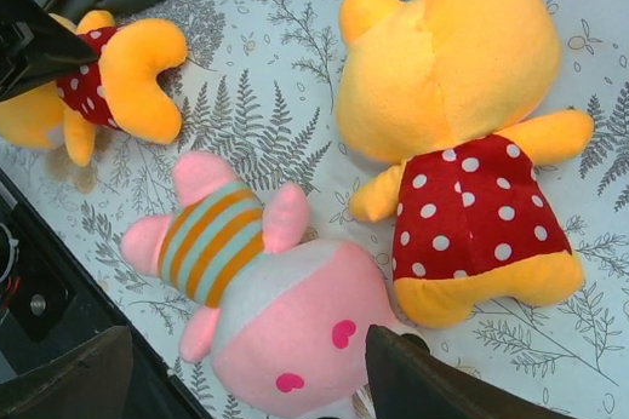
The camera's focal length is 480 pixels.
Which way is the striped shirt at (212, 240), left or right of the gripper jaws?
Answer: I'd say left.
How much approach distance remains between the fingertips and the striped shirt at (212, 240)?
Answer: 13.0 cm ahead.
